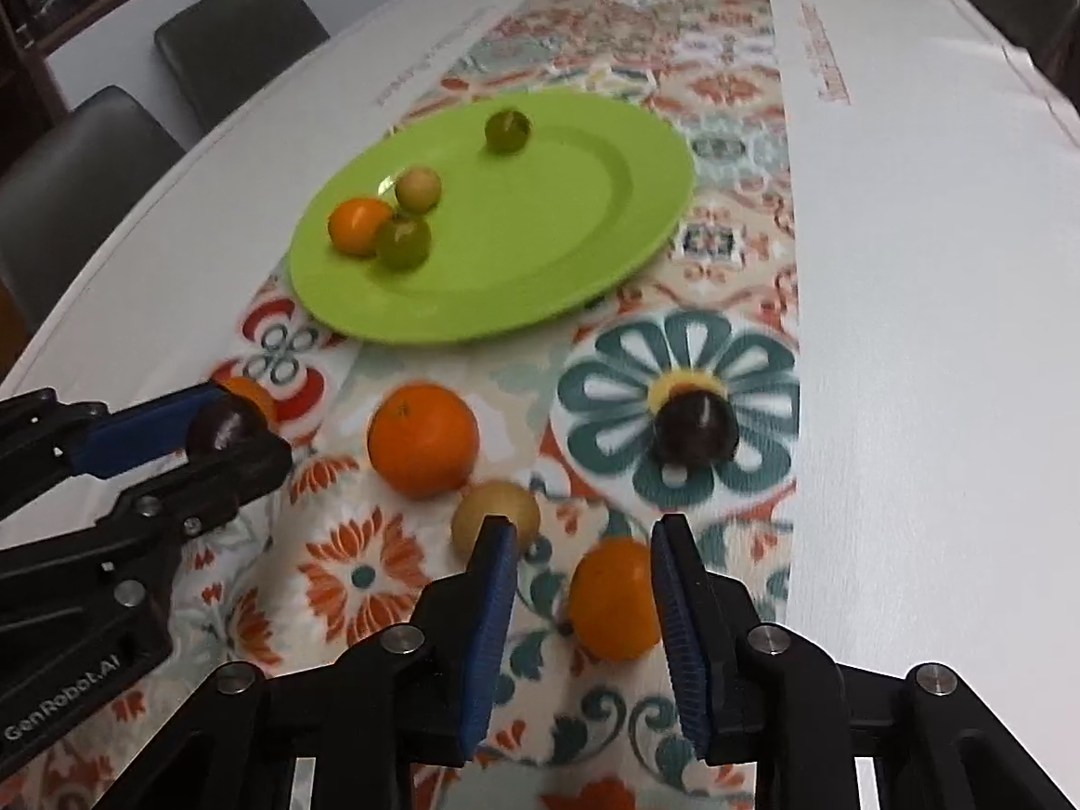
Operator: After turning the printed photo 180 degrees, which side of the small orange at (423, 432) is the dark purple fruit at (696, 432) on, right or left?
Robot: left
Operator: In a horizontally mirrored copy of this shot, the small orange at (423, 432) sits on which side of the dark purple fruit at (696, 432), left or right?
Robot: right
